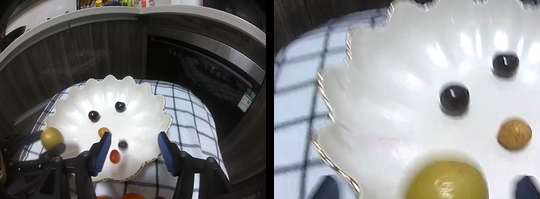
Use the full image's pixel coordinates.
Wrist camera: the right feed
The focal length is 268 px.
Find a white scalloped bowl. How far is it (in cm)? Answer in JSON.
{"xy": [474, 38], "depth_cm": 29.2}
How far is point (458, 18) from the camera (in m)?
0.287
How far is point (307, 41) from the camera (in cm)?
34.5
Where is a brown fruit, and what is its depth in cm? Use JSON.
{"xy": [514, 134], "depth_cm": 20.4}
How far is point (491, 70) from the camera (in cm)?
28.4
